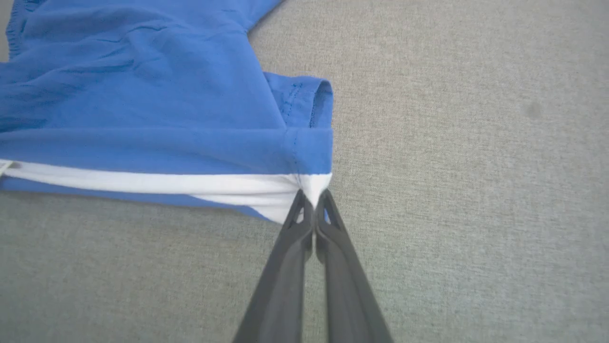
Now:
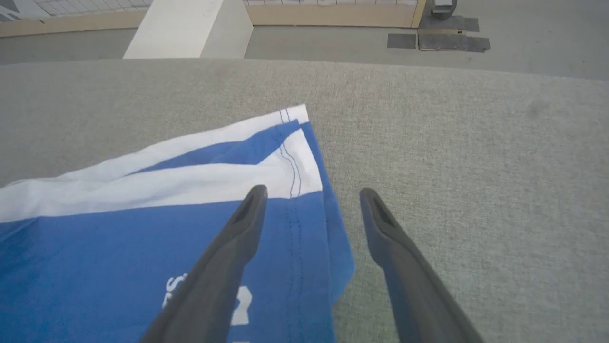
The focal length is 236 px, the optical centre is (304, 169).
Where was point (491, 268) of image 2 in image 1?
out of view
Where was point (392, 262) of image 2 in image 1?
on the gripper
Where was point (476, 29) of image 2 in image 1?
out of view
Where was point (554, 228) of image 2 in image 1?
out of view
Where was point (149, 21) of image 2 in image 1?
out of view
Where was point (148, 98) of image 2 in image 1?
out of view
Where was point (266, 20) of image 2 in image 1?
out of view
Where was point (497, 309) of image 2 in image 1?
out of view
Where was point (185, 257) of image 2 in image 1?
out of view
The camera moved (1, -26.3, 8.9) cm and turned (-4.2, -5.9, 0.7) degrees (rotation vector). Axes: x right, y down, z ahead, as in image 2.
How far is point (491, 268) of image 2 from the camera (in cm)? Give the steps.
Same point in image 1: out of view, so can't triangulate
Depth by eye ≈ 12.0 cm
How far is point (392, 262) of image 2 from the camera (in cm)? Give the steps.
Same point in image 1: it moves with the camera, so can't triangulate
Depth by eye ≈ 7.4 cm
